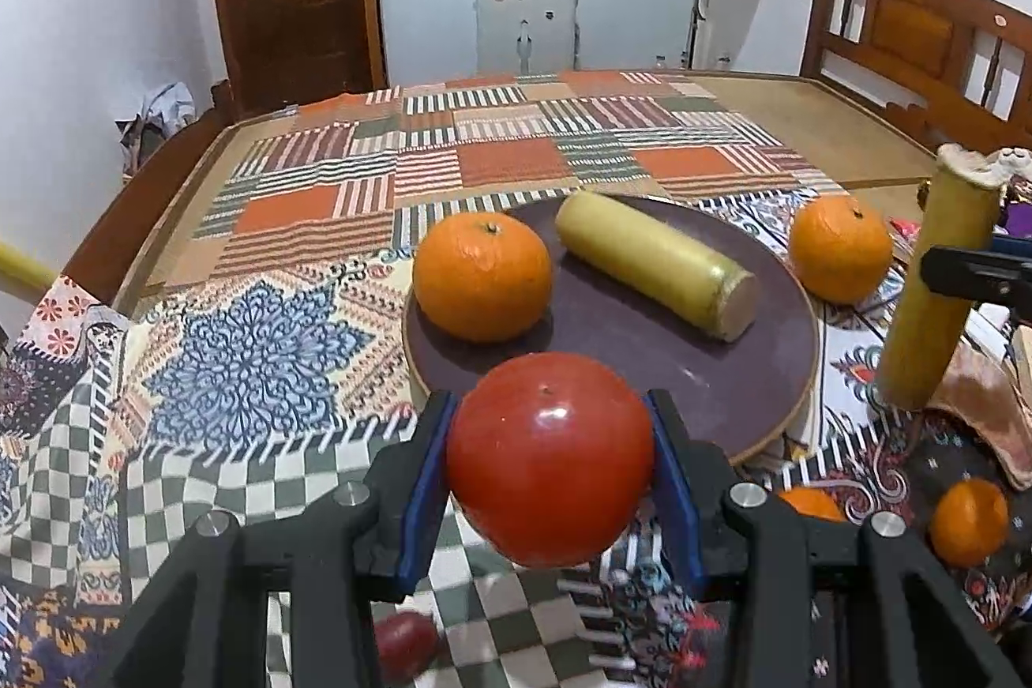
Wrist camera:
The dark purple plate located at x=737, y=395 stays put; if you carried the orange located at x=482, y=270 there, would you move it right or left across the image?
Right
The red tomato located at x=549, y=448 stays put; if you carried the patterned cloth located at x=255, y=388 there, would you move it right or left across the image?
Right
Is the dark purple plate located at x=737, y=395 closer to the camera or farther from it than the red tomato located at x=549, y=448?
Farther
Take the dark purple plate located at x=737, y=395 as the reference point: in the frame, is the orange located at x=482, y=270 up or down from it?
Up
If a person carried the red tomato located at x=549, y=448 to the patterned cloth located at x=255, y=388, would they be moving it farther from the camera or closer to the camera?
Farther
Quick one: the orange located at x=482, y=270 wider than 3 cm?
Yep
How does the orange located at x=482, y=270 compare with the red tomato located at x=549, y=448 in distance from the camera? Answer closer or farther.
Farther
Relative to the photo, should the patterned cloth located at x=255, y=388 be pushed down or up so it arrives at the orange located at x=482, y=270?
Up
